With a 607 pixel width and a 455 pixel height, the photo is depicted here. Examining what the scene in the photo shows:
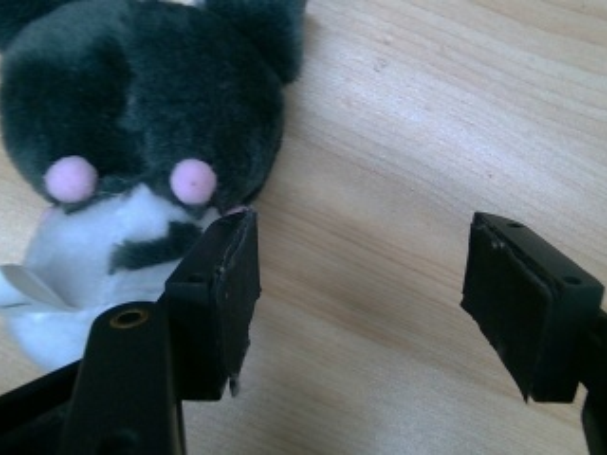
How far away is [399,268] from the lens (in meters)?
0.140

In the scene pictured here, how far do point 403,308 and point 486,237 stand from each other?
5.4 centimetres

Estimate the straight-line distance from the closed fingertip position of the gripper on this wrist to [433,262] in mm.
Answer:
41

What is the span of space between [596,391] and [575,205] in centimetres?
9.5

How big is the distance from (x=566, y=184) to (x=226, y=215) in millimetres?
120

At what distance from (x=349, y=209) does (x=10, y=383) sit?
12.5 centimetres

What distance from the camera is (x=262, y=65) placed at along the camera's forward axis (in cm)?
11.3

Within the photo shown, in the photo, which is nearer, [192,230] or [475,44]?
[192,230]

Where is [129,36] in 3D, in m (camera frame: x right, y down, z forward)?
(-0.040, -0.044, 0.097)

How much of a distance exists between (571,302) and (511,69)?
0.350ft

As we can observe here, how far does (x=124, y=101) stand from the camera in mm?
95

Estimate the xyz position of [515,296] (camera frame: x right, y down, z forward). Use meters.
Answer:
(0.042, 0.014, 0.080)

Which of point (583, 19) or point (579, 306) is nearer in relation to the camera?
point (579, 306)

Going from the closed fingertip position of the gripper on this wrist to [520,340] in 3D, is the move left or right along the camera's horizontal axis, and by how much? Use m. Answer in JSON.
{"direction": "right", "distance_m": 0.027}

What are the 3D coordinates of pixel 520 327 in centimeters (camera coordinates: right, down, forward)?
(4.2, 1.9, 7.8)

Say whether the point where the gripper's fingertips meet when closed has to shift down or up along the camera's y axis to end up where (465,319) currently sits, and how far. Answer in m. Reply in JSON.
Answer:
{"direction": "down", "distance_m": 0.023}

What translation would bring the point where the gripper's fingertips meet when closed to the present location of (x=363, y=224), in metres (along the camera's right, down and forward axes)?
(0.005, -0.010, 0.029)

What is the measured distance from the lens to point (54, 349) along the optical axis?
0.090 m

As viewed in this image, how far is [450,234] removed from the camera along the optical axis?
140mm

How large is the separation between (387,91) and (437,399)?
0.353 feet

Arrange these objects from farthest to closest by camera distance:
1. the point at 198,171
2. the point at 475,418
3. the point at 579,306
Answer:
the point at 475,418
the point at 198,171
the point at 579,306

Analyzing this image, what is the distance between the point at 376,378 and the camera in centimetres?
13.8

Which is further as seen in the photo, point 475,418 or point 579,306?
point 475,418

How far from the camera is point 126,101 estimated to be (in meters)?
0.095

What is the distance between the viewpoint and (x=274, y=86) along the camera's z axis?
0.116 metres

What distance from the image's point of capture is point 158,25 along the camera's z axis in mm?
99

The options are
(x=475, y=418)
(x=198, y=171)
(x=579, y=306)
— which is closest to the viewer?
(x=579, y=306)
